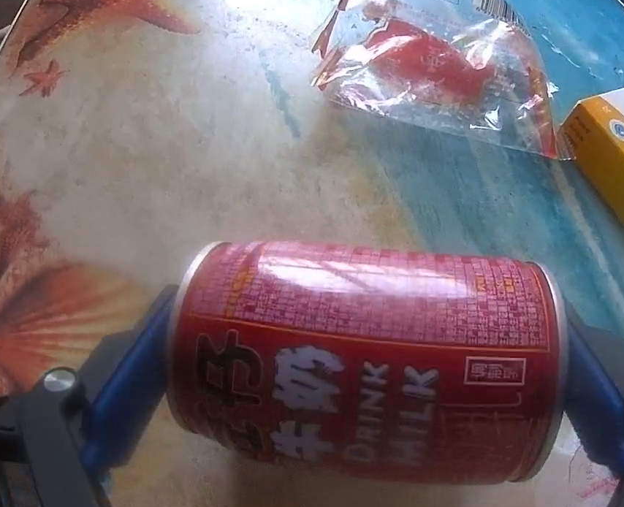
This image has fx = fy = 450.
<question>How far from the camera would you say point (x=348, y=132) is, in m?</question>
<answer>roughly 0.220 m</answer>
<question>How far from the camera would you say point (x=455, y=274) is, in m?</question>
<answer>roughly 0.101 m</answer>
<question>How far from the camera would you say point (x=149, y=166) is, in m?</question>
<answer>roughly 0.199 m</answer>
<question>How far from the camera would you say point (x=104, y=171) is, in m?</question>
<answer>roughly 0.196 m</answer>
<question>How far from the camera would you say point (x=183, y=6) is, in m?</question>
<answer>roughly 0.260 m</answer>
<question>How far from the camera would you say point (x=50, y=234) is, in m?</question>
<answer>roughly 0.178 m</answer>
